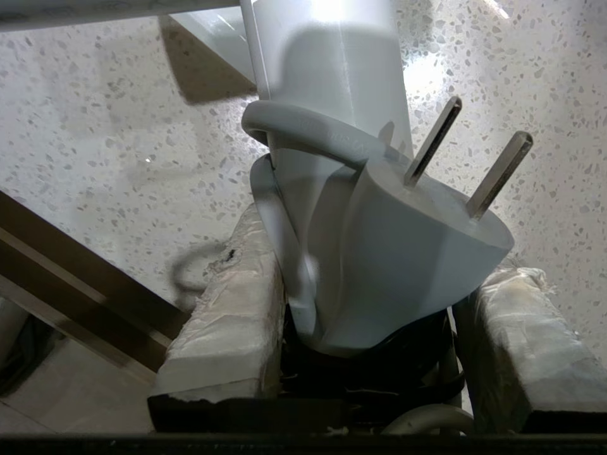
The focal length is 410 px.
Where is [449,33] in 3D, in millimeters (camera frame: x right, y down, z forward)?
(82, -109, 224)

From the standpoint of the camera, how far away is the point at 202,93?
0.22 metres

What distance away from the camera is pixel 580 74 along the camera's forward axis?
0.23 meters

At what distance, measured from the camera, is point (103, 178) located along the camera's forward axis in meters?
0.23

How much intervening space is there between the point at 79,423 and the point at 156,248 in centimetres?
113.5

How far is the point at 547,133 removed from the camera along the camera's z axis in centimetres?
24.1

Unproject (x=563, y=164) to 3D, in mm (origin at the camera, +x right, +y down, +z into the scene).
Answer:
(165, -40, 246)

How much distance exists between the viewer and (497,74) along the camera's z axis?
9.10 inches

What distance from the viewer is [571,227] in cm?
25.5

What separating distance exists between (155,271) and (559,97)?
0.853 feet

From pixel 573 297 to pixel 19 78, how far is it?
1.156 feet

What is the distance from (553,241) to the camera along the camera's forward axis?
0.26 metres

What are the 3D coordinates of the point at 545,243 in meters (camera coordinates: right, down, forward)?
(0.159, 0.011, 0.256)

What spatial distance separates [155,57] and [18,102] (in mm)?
74

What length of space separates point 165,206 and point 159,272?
0.04m

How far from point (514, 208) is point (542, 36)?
0.10m

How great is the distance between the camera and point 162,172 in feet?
0.74

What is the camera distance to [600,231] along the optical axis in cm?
25.6
